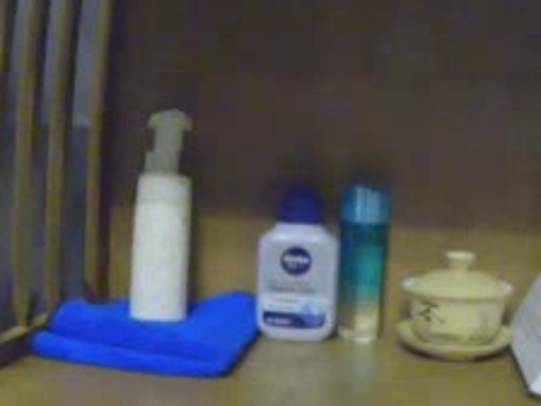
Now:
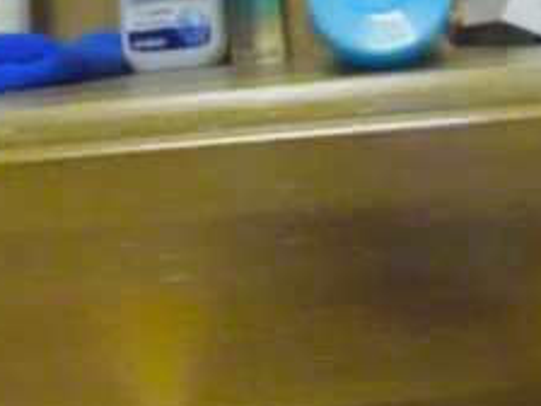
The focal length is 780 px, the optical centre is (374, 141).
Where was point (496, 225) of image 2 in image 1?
out of view
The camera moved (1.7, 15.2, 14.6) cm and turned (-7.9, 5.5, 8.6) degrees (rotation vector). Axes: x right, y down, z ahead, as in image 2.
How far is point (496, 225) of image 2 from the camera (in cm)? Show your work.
Same point in image 1: out of view, so can't triangulate
Depth by eye: about 13.7 cm
